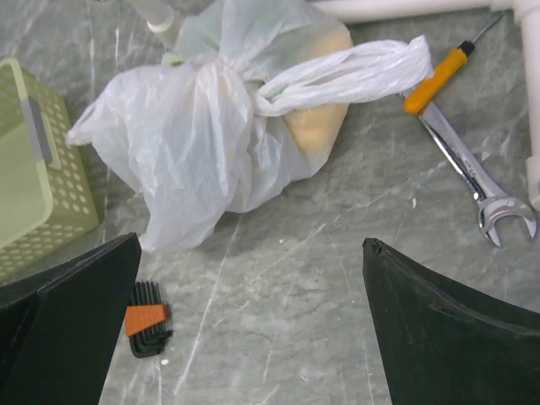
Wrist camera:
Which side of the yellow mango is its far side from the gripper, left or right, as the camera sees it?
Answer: right
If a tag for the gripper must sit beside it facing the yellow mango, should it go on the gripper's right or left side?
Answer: right
